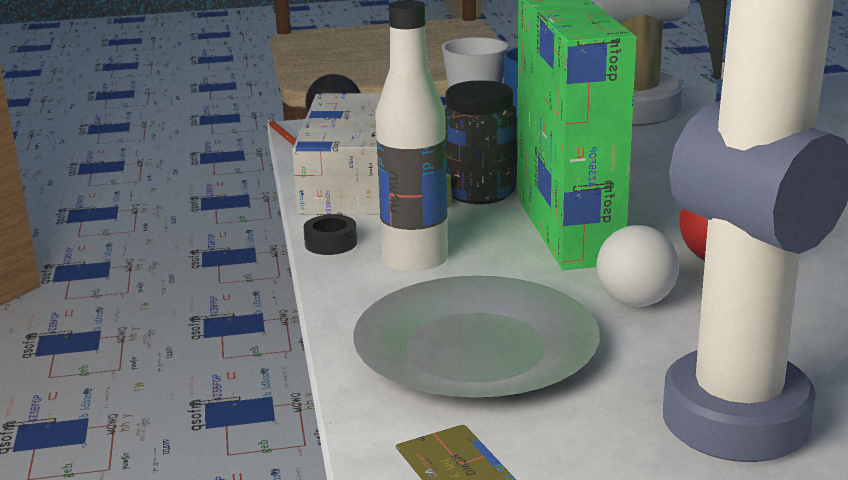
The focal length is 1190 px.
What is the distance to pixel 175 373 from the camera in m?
2.091

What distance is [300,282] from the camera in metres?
1.040

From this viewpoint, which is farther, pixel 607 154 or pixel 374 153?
pixel 374 153

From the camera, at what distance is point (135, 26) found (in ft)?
14.040

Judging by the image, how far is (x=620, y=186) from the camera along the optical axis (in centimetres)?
102.2

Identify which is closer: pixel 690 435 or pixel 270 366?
pixel 690 435

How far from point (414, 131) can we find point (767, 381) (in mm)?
369

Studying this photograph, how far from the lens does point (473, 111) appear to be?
3.745 ft

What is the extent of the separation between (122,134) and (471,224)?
7.479 feet

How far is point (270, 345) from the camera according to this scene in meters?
2.172

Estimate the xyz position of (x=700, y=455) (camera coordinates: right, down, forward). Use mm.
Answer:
(184, 144, 793)

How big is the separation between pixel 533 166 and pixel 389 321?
0.821 ft

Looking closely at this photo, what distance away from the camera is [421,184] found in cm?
102.1

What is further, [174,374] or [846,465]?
[174,374]

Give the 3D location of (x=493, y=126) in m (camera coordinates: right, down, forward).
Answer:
(0.067, -0.109, 1.146)

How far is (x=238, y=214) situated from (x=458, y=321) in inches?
71.63

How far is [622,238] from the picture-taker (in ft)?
3.141

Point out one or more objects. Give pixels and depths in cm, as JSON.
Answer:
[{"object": "plate", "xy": [476, 336], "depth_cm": 93.7}]
